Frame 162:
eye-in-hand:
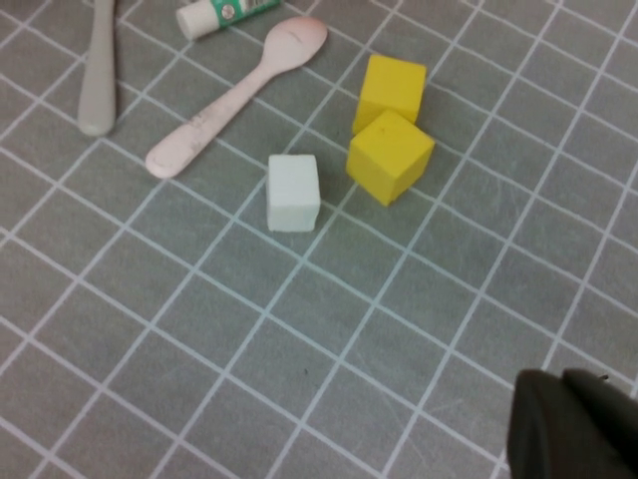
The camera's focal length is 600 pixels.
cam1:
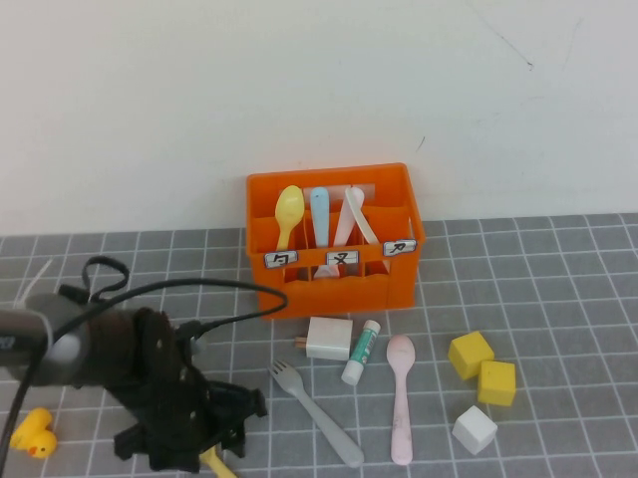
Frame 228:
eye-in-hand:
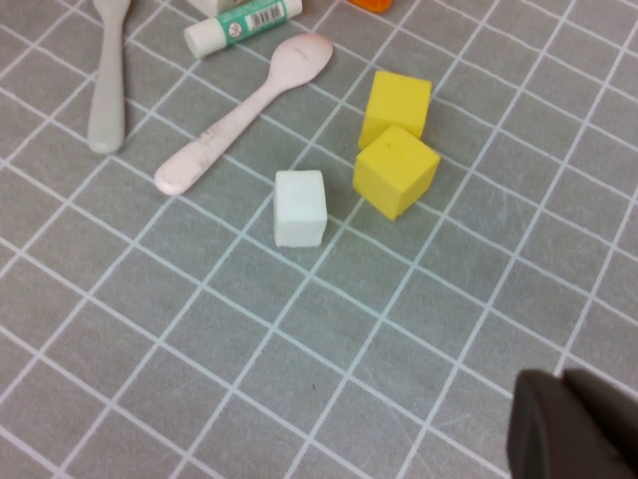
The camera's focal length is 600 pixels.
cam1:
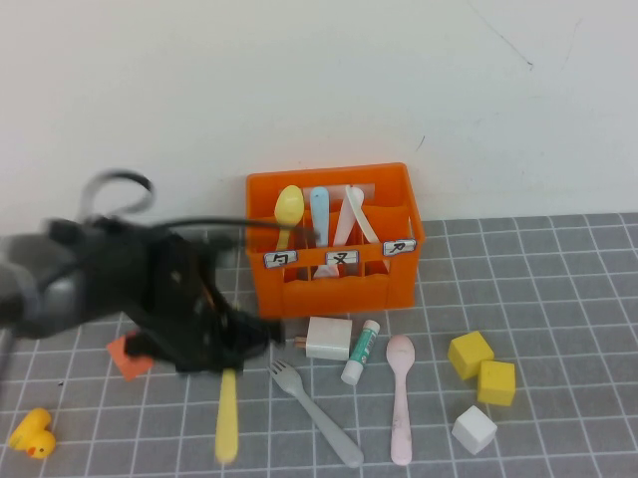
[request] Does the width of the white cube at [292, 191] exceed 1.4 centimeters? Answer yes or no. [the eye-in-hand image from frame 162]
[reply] Yes.
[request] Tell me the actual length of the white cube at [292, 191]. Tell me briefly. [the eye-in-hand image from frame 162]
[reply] Maybe 4.6 centimeters.
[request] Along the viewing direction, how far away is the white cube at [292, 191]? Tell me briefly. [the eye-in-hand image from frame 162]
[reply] 33.2 centimeters.
